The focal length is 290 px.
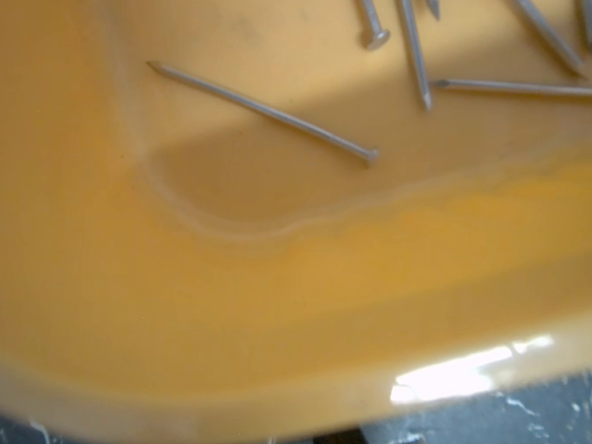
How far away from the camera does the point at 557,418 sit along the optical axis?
9.7 cm

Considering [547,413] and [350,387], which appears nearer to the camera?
[350,387]

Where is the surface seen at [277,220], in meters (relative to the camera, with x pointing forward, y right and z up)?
(0.090, -0.006, 0.000)

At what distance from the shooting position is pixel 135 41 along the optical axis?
0.087 metres

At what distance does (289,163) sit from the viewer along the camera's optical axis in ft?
0.294

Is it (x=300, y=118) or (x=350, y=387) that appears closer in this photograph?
(x=350, y=387)

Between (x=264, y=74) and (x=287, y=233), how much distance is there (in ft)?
0.146

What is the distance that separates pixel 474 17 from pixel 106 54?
108mm

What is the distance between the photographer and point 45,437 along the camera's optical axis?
0.095 metres

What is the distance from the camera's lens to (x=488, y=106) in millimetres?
88

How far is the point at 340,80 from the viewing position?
8.6cm

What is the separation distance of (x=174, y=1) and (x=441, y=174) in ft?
0.304

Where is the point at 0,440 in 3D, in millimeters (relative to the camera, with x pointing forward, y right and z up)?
(95, -102, -71)

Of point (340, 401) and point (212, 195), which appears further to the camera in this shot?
point (212, 195)

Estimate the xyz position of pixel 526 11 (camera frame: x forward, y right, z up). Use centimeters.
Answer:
(8.6, 6.5, 5.5)

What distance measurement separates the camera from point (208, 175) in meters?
0.090

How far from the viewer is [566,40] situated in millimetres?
87

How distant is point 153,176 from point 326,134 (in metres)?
0.053

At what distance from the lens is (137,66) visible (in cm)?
8.8

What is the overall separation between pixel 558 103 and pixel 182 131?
0.110m

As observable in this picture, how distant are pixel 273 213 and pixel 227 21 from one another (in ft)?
0.180
